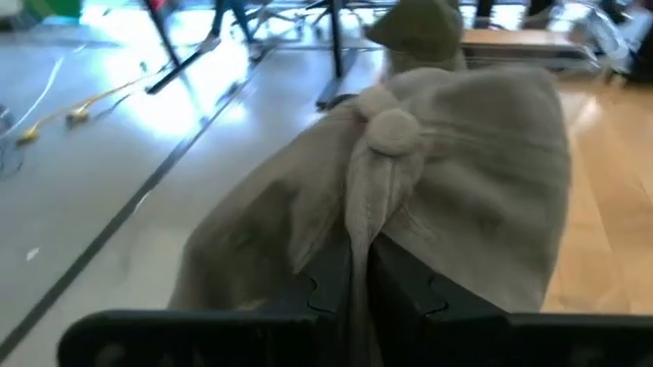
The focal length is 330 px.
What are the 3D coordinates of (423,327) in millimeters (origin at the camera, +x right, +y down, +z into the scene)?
(17, 25, 59)

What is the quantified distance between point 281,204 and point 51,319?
1605mm

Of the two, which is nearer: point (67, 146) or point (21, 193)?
point (21, 193)

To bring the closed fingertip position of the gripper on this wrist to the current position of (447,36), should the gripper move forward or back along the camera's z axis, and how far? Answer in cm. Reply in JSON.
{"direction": "forward", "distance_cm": 26.2}

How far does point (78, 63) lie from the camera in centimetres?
288.4

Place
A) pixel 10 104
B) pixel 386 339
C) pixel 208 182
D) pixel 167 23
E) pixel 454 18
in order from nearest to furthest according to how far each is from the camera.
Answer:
1. pixel 386 339
2. pixel 454 18
3. pixel 208 182
4. pixel 10 104
5. pixel 167 23

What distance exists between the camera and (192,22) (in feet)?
10.267

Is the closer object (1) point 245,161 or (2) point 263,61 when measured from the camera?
(1) point 245,161

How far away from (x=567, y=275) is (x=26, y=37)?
4887 mm

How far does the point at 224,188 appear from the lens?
1.626m

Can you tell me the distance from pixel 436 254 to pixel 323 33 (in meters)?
3.009

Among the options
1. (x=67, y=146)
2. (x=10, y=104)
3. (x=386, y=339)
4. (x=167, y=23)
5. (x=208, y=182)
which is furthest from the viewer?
(x=167, y=23)

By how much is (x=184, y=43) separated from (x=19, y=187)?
1.642m

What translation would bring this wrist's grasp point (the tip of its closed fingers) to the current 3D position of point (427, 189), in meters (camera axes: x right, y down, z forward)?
(0.023, -0.018, 0.001)

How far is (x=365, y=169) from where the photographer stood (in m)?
0.103

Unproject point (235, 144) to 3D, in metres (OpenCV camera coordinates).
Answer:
(-0.530, -0.238, 1.861)

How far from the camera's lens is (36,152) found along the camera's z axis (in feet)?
6.597

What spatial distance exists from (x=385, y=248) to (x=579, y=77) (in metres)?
0.564

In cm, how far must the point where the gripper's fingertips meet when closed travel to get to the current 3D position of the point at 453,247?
3.2

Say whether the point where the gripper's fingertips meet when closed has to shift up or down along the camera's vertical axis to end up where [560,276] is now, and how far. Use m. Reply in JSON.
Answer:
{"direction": "down", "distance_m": 0.061}

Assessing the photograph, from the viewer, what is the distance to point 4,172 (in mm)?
1904

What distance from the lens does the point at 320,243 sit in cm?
10.3

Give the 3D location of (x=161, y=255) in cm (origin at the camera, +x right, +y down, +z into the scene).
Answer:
(-70.7, 29.1, 138.5)

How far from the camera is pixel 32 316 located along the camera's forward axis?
1248 mm

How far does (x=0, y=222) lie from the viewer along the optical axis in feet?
5.329

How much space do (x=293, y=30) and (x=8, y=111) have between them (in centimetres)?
226.1

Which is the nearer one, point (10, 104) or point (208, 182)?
point (208, 182)
